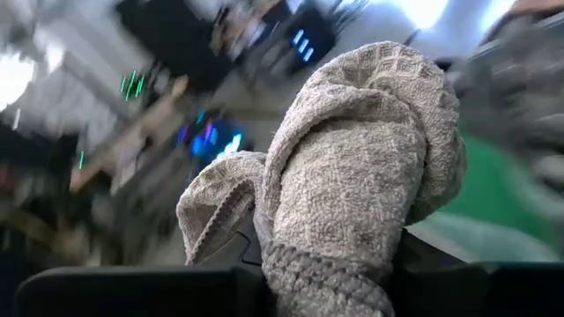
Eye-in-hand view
<question>What distance is the light grey towel at (361, 167) from the camera at in centimetres? Leave out the unit.</question>
<answer>6.9</answer>
<question>What distance is point (287, 205) from the camera at in centimetres? Leave out the unit.</question>
<answer>6.9</answer>
<question>What distance is point (216, 135) from the camera at in centimetres? Leave out the unit.</question>
<answer>264.5</answer>
<question>What distance is point (296, 157) from the camera at in centimetres? Leave out the unit.</question>
<answer>7.6</answer>
<question>What distance is point (196, 200) from the camera at in centimetres? Leave out the unit.</question>
<answer>12.0</answer>
<question>What distance is point (249, 243) from the camera at in centimetres? Leave out the unit.</question>
<answer>6.8</answer>
<question>Tell me how far into the scene point (330, 114) sits, measured from the camera. Report lengths in centimetres. Leave out the unit.</question>
<answer>7.5</answer>
<question>Point (361, 116): more than 10 cm from the lens or not? Yes or no?</question>
<answer>no</answer>
